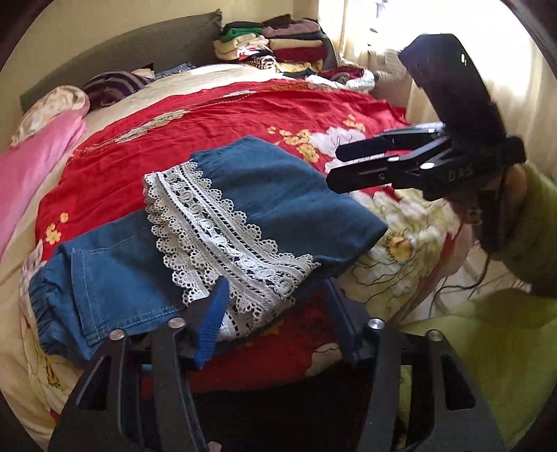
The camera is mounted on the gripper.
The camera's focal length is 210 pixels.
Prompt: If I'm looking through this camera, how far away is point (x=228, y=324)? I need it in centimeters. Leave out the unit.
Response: 12.9

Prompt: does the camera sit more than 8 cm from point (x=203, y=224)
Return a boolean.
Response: true

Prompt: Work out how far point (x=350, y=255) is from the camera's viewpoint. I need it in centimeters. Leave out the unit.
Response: 17.2

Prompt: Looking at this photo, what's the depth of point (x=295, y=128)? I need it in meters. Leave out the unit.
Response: 0.371

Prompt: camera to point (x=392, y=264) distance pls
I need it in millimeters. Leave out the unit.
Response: 199

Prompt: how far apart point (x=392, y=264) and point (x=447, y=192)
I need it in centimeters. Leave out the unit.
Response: 12.3

